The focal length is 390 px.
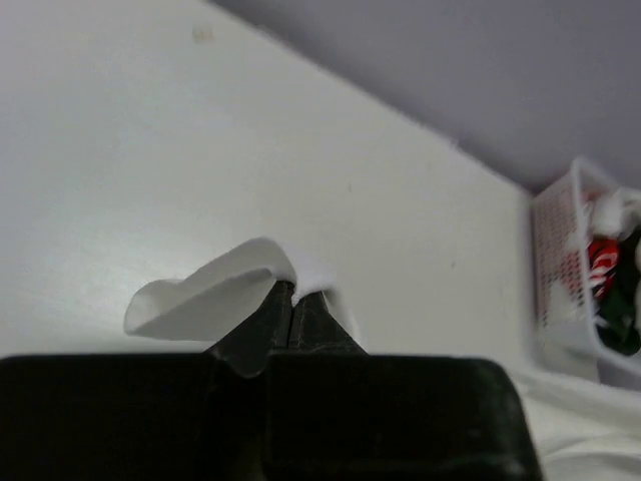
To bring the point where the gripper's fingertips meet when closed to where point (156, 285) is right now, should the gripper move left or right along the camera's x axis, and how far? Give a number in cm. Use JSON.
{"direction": "left", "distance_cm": 14.2}

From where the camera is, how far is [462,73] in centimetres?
56.2

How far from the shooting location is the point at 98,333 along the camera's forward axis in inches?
13.43

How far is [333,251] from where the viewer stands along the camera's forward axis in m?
0.49

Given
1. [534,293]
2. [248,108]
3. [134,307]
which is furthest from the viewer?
[534,293]

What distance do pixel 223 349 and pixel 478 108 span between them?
649mm

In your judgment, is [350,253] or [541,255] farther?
[541,255]

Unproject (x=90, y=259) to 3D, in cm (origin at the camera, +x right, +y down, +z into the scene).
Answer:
(-20.1, 1.3, 35.3)

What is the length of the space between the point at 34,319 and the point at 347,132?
1.392ft

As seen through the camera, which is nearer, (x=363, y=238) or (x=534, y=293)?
(x=363, y=238)

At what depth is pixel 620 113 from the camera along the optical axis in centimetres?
58.0

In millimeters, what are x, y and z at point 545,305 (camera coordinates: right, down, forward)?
(389, 102, 652)

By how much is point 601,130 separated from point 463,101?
226mm

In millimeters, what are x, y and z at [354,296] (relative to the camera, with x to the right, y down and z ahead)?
(51, 64, 487)

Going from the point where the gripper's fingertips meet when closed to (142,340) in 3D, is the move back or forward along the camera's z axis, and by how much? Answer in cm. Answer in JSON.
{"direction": "forward", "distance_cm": 20.9}

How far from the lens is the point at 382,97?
0.63m

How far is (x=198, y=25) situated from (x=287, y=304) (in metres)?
0.48

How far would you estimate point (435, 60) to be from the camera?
54.9cm

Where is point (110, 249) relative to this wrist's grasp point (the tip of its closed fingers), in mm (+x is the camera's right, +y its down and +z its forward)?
(-183, -12, 215)

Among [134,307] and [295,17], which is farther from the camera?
[295,17]

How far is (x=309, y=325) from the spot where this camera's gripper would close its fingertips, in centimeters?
5.3

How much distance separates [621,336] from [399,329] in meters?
0.42

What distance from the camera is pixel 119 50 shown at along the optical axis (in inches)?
16.43

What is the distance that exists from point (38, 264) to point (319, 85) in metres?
0.41

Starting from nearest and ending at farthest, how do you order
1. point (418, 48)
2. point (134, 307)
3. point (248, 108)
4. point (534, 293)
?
point (134, 307) < point (248, 108) < point (418, 48) < point (534, 293)

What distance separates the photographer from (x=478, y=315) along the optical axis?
1.950ft

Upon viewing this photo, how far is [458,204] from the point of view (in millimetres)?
641
